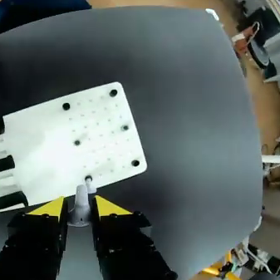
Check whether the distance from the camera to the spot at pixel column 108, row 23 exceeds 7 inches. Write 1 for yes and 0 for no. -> 1
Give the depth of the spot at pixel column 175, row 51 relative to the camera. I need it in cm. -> The depth is 34 centimeters.
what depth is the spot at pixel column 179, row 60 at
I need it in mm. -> Close to 344 millimeters.
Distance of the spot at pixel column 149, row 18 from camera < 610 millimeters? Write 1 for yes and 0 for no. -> 1
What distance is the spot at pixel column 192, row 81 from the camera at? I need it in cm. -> The spot at pixel column 192, row 81 sits about 35 centimeters away.
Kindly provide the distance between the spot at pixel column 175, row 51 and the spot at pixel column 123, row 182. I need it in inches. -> Somewhere around 11 inches.
